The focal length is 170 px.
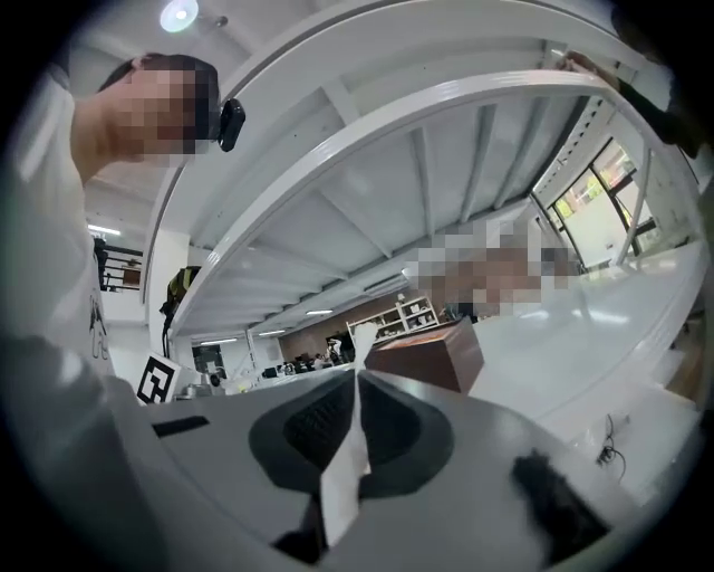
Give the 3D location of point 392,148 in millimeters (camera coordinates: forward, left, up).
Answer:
(254, -60, 253)

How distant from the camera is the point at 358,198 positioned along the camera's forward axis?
36.5 centimetres

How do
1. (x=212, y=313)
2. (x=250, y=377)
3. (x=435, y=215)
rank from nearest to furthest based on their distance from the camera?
1. (x=435, y=215)
2. (x=212, y=313)
3. (x=250, y=377)

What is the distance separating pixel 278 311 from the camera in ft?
3.29

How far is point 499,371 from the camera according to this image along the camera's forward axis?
21.2 cm

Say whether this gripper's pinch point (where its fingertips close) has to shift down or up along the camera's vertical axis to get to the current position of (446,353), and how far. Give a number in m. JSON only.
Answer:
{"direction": "down", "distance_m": 0.035}

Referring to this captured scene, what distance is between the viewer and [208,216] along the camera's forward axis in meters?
1.17

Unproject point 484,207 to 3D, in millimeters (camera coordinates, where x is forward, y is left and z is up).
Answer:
(566, -518, 329)

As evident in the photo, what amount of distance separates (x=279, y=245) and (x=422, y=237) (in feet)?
1.87

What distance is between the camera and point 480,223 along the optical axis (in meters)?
0.62

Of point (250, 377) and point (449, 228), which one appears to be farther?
point (250, 377)

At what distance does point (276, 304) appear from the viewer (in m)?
0.88

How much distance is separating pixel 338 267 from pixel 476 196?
59.4 centimetres

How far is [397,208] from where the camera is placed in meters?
0.45

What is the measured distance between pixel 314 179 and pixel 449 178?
1.174ft

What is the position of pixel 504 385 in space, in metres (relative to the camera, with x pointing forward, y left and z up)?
(0.172, -0.204, -0.140)

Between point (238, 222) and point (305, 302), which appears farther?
point (305, 302)

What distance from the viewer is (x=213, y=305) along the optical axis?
57.9cm

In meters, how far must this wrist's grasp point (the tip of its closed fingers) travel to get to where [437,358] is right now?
0.16

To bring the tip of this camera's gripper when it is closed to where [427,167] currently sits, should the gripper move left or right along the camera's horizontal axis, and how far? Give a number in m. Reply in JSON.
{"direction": "right", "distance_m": 0.149}

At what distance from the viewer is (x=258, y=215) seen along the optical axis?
9.89 inches

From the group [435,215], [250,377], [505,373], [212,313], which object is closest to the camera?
[505,373]

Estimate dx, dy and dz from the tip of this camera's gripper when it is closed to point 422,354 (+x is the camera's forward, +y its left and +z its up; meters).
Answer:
(0.121, -0.098, -0.046)

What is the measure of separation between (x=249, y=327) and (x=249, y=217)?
1171 millimetres

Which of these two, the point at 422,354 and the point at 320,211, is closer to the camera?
the point at 422,354

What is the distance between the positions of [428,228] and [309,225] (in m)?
0.43

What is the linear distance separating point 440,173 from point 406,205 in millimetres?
124
